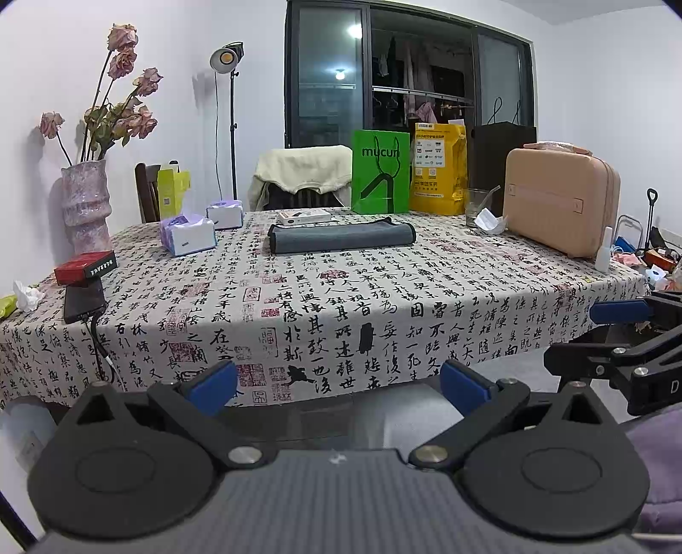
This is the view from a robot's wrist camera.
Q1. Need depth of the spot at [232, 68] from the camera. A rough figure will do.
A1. 157 cm

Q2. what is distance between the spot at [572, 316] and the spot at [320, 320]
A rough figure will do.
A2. 44 cm

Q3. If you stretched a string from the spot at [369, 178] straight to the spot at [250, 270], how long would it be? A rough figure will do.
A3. 58 cm

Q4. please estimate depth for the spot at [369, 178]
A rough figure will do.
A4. 94 cm

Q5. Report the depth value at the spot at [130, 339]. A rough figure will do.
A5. 33 cm

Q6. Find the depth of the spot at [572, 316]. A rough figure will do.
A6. 45 cm

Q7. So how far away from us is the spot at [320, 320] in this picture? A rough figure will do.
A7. 37 cm

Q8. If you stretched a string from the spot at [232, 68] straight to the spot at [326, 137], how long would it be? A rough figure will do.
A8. 95 cm

